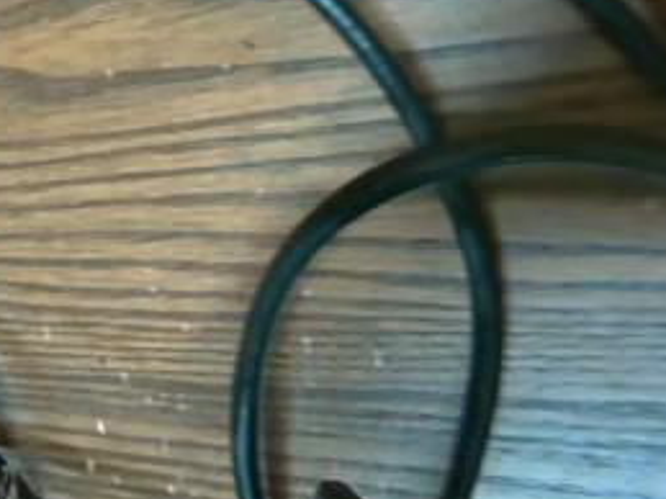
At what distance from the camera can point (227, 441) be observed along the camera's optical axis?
0.537 ft

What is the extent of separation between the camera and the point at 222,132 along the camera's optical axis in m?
0.146

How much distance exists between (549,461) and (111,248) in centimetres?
8.6

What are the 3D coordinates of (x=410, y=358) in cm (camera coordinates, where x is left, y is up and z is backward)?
(-1.2, -1.8, -14.6)

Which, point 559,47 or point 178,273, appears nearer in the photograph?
point 559,47

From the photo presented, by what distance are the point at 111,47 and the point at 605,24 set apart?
82 millimetres

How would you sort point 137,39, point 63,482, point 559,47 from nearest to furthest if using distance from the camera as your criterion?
point 559,47, point 137,39, point 63,482

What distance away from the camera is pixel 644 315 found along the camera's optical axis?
0.434 ft

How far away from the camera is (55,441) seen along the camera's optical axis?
0.180 metres

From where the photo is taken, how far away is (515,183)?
5.22 inches

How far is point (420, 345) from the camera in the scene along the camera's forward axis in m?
0.145

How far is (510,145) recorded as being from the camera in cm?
12.6

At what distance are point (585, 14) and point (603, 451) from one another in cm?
6.6

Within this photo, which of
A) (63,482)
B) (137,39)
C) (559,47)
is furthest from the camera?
(63,482)

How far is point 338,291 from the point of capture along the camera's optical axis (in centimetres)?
14.7

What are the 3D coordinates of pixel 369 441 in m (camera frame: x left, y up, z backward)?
(-0.006, -0.034, -0.153)

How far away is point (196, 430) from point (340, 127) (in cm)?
6.8

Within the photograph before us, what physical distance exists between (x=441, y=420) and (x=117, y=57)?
0.281ft

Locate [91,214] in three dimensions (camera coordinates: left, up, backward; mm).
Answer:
(48, 7, -160)

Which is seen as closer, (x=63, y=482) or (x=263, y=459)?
(x=263, y=459)

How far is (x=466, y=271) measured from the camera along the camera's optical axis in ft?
0.446

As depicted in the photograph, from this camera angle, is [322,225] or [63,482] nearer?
[322,225]

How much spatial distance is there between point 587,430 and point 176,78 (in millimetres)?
88
